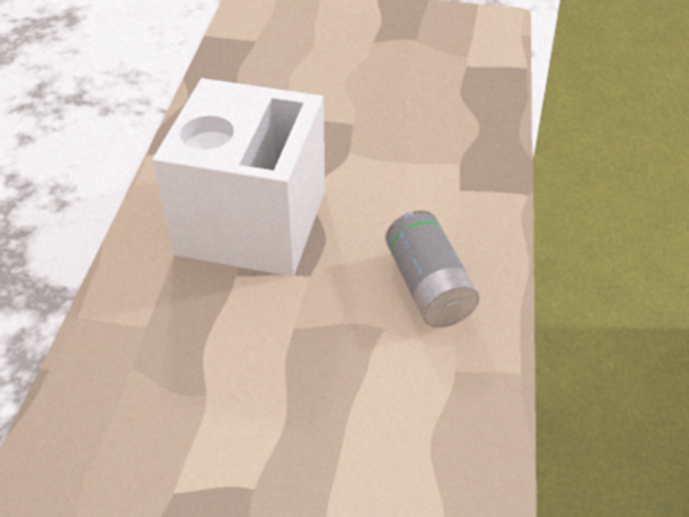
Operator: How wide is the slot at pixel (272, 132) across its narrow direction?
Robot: 0.020 meters.
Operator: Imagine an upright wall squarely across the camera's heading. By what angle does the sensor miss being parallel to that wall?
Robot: 48°.
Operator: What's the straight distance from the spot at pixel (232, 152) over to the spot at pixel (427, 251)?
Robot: 0.118 meters.
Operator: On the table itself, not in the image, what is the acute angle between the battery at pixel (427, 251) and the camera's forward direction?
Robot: 18°.
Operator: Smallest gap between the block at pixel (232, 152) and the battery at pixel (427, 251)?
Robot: 0.048 meters.
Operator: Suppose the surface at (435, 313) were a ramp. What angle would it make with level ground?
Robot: 90°.
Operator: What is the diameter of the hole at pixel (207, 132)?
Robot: 0.030 meters.
